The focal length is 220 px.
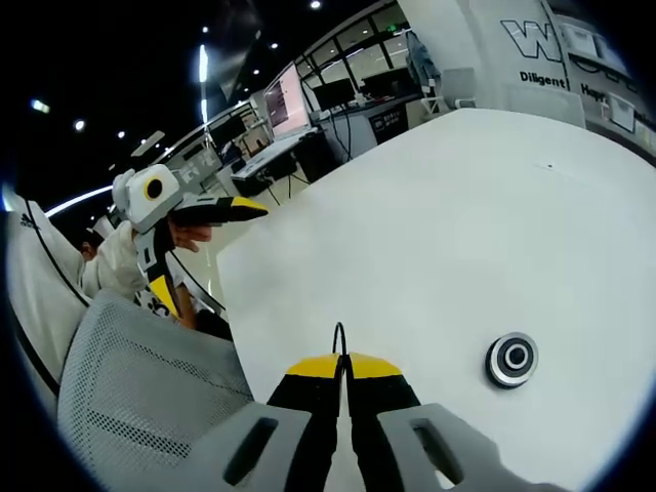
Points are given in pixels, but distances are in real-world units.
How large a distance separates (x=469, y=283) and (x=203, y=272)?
105.37 inches

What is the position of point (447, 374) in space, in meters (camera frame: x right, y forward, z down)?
(0.084, 0.133, 0.095)

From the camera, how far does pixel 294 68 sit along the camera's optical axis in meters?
0.454

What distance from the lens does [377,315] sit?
0.660ft

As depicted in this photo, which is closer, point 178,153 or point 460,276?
point 460,276

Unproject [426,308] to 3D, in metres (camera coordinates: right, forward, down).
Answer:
(0.082, 0.185, 0.053)

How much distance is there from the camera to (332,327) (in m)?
0.210

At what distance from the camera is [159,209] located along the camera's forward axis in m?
0.190

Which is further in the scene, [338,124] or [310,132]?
[338,124]

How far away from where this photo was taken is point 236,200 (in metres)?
0.241

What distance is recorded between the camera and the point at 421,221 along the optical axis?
275 millimetres

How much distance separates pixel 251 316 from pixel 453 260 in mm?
258

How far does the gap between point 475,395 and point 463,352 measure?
0.128 ft

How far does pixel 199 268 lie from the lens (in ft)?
7.698

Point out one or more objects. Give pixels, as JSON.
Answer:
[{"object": "wheel", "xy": [513, 360]}, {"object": "ring", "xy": [340, 338]}]

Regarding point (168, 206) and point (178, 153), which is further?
point (178, 153)

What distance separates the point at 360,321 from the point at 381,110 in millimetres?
2150

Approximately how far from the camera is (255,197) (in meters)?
3.506
